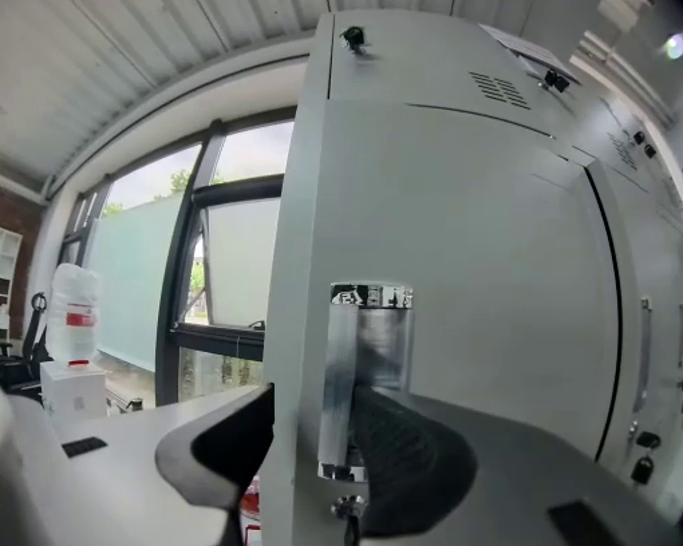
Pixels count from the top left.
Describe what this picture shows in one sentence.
A gripper reaches toward the shiny metal handle of a grey metal cabinet, in a room with large dark-framed windows on the left.
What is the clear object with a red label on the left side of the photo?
a large water bottle
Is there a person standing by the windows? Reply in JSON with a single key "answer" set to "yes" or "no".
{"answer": "no"}
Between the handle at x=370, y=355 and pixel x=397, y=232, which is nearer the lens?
Of pixel x=397, y=232 and the handle at x=370, y=355, the lower depth value goes to the handle at x=370, y=355.
